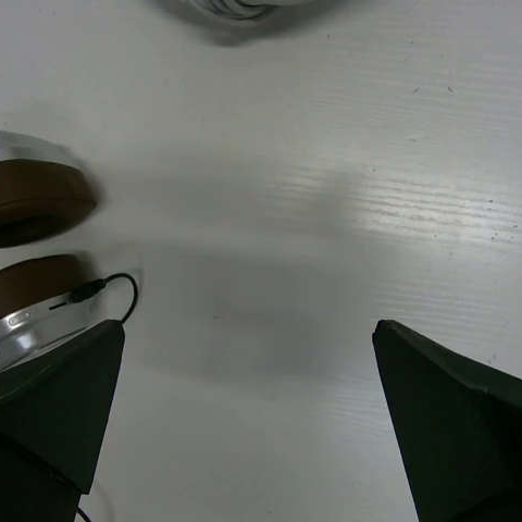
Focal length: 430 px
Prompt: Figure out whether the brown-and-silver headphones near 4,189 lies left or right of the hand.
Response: left

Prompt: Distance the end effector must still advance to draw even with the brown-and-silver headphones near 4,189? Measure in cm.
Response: 8.8

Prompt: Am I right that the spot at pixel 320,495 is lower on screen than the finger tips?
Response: yes

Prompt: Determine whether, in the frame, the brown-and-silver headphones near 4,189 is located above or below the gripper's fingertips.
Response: above

